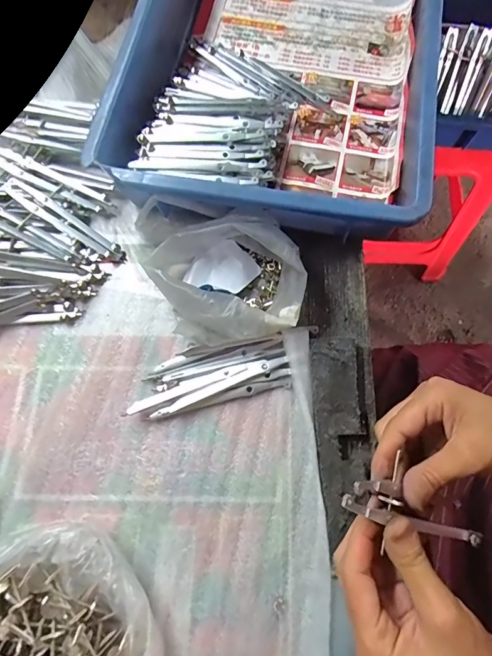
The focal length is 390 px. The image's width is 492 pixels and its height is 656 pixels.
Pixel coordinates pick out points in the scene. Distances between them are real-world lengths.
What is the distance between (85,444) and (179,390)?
0.089 m

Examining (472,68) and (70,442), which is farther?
(472,68)

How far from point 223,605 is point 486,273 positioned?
99.3 centimetres

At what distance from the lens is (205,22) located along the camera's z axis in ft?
1.466

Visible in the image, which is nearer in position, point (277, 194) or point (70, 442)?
point (277, 194)

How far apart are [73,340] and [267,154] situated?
0.253 metres

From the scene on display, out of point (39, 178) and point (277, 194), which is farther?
point (39, 178)

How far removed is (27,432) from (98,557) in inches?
4.70

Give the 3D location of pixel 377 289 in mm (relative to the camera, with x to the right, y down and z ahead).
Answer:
(346, -105, 1000)

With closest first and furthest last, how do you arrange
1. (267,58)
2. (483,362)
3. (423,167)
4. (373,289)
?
(423,167) < (267,58) < (483,362) < (373,289)

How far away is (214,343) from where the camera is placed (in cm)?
34.6

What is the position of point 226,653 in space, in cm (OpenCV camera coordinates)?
(-1.2, 23.4, 31.1)

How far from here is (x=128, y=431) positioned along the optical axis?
35.5 centimetres

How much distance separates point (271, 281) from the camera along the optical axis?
1.224 feet

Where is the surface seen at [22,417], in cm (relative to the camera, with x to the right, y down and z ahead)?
(-18.9, 7.4, 35.9)

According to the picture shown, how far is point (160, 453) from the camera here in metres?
0.348

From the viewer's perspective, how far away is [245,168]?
1.186 feet

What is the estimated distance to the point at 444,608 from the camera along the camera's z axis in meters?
0.218

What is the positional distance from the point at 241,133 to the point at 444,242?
0.630 m

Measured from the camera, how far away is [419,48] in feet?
1.168

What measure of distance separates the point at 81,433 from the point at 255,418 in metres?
0.149

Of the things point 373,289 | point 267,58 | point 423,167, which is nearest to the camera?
point 423,167

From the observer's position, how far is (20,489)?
1.137 feet
